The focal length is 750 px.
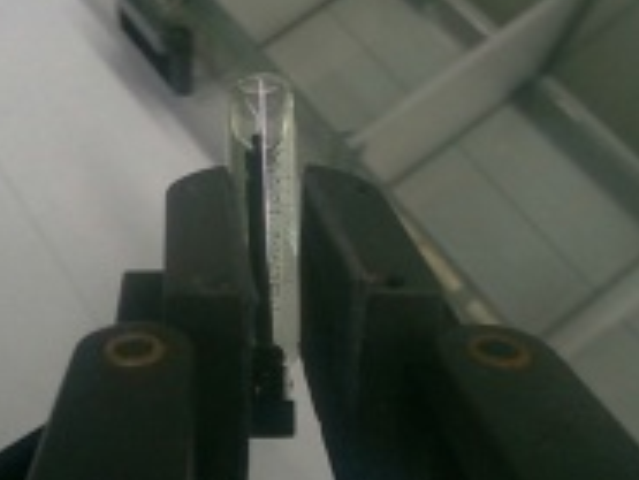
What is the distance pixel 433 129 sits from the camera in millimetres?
162

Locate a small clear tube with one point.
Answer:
(264, 191)

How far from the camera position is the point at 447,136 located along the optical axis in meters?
0.173

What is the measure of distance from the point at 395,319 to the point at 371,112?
11.4 cm

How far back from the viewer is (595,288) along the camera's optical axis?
0.172 metres

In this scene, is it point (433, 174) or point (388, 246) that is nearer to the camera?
point (388, 246)

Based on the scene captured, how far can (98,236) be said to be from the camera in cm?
17.0

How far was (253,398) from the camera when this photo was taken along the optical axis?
0.289 feet

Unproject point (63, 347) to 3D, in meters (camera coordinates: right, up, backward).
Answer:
(-0.057, -0.024, -0.162)

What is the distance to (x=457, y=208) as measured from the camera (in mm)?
175

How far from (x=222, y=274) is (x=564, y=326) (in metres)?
0.108

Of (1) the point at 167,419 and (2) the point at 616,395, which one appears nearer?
(1) the point at 167,419

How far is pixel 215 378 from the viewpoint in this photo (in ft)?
0.246

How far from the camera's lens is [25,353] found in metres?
0.161

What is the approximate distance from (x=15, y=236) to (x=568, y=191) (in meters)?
0.127

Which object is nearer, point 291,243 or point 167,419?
point 167,419

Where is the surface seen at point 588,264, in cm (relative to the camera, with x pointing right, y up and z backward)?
(5.7, -0.5, -17.4)

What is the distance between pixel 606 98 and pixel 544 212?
0.028 m
